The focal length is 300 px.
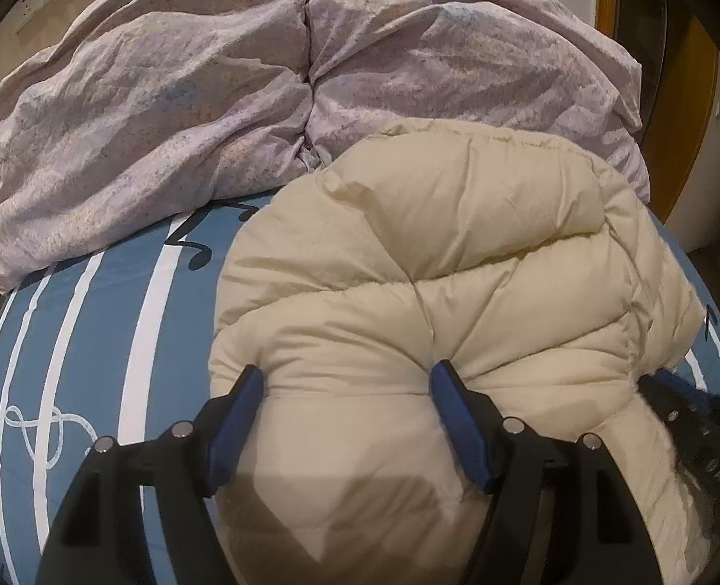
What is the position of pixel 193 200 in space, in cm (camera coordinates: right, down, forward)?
(-17.9, -10.1, 27.4)

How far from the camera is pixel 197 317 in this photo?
203mm

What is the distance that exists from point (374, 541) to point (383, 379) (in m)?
0.056

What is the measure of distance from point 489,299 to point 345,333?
0.058 m

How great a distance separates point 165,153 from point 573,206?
33.8 cm

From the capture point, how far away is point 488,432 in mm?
71

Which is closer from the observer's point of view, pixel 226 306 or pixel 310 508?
pixel 310 508

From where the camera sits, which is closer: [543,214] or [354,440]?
[354,440]

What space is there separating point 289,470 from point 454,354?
0.247 feet

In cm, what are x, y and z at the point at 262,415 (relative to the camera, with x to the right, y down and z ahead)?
(-3.4, 4.3, 9.3)

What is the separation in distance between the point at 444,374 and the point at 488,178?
0.258 feet

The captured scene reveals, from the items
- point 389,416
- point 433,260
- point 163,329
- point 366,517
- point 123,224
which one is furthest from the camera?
point 123,224

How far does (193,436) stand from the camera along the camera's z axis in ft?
0.212

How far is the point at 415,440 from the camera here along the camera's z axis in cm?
8.7

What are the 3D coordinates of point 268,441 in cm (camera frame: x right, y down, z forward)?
(-3.0, 4.9, 8.6)

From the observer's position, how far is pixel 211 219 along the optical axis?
27.7 centimetres

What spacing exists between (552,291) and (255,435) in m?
0.125

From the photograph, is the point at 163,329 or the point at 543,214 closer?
the point at 543,214

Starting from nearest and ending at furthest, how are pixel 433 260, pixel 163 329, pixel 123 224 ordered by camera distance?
pixel 433 260 → pixel 163 329 → pixel 123 224

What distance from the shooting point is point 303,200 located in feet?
0.393

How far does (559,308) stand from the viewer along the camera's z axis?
0.102 metres

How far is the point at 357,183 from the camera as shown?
0.109 metres

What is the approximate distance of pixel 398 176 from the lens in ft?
0.351
